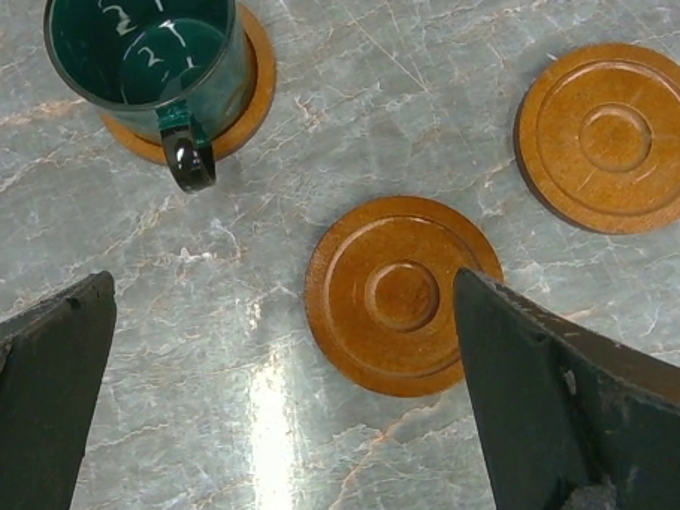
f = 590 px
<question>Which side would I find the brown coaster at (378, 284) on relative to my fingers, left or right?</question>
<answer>right</answer>
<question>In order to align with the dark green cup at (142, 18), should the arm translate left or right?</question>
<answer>left</answer>
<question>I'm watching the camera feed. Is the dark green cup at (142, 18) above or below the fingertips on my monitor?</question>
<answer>above</answer>
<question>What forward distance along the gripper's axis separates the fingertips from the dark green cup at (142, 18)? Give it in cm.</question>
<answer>21.5</answer>
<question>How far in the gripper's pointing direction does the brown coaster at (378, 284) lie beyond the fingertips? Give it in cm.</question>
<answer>9.8</answer>
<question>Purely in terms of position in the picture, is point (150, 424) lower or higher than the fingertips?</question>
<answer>lower</answer>
